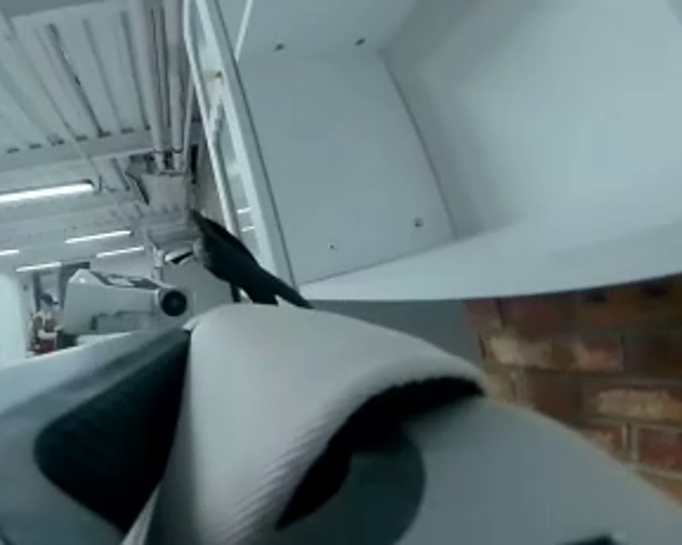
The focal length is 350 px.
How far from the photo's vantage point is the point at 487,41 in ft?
1.173

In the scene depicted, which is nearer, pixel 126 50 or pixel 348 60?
pixel 348 60

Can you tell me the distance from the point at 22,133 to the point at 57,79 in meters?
0.934

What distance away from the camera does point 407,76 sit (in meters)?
0.484

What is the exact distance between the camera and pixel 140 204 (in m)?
3.231

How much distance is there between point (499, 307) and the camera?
0.573m

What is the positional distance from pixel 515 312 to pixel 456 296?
1.351 feet

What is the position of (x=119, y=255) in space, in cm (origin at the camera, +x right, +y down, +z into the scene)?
(-239.8, -6.8, 347.0)

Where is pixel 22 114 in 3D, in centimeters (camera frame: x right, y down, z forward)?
(-248.0, -114.0, 186.2)

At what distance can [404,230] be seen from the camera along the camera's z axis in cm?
48.8

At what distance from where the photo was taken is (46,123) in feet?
7.011

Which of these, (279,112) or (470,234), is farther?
(470,234)

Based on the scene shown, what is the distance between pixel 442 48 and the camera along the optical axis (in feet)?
1.351

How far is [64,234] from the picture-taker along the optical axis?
125.20 inches

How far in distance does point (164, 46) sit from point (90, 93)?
114.5cm

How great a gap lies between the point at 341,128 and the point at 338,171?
0.063 m

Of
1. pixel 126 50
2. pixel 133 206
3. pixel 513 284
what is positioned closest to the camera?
pixel 513 284
